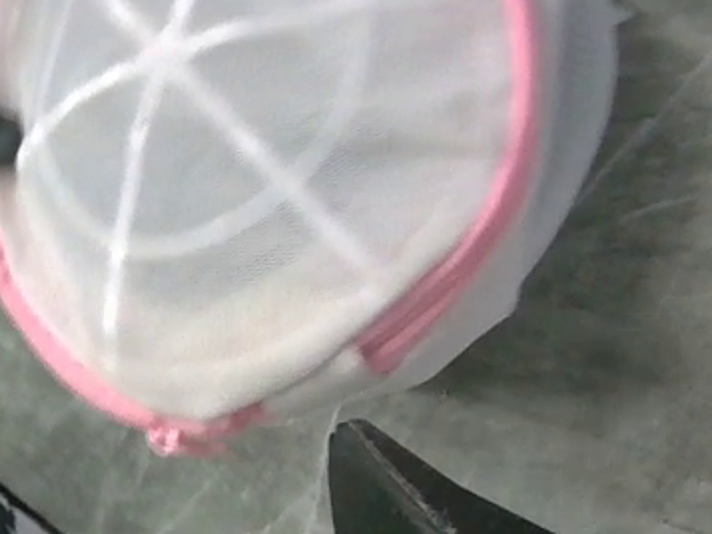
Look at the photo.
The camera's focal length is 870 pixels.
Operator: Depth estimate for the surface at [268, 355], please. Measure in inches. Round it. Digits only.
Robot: 8
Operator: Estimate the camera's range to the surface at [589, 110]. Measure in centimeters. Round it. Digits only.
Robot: 22
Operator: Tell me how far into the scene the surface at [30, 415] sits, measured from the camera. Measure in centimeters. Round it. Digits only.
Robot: 34
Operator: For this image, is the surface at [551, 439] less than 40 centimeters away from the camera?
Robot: yes
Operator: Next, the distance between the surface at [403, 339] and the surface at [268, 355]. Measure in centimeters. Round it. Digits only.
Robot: 3
